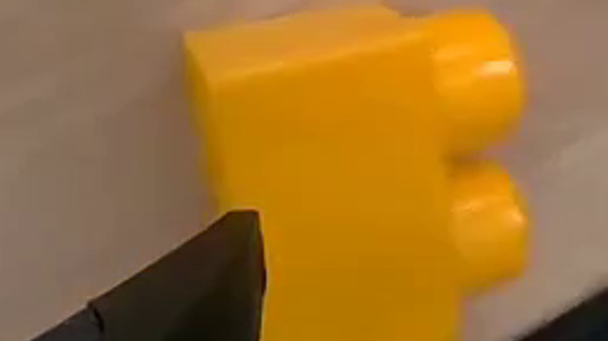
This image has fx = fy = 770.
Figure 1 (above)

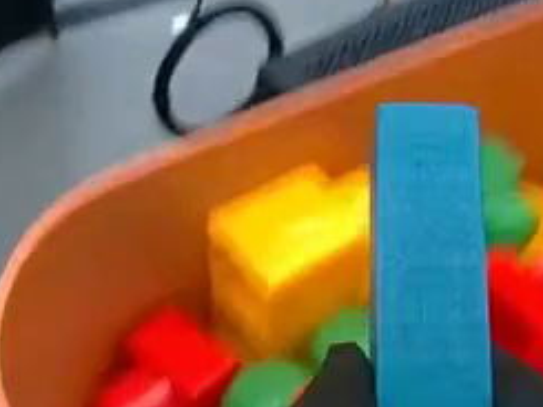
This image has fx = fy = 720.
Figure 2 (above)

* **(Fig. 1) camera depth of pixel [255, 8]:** 6in
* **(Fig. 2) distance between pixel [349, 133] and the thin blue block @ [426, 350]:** 6in
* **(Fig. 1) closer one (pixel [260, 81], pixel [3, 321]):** Pixel [260, 81]
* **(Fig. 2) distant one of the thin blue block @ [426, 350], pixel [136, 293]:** Pixel [136, 293]
